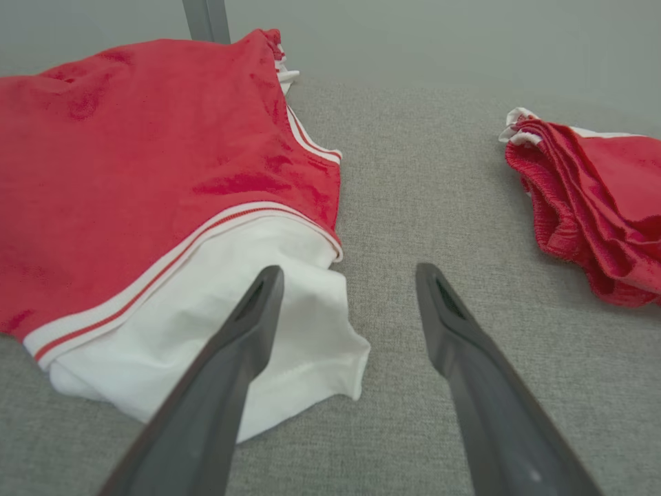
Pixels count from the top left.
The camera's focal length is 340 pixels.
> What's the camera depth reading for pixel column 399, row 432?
Around 14.3 centimeters.
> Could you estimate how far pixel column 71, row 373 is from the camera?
Around 13.0 centimeters.
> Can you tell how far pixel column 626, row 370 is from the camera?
Around 16.5 centimeters.
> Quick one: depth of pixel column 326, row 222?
Around 19.2 centimeters.
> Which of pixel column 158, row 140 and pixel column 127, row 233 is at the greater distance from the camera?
Pixel column 158, row 140.
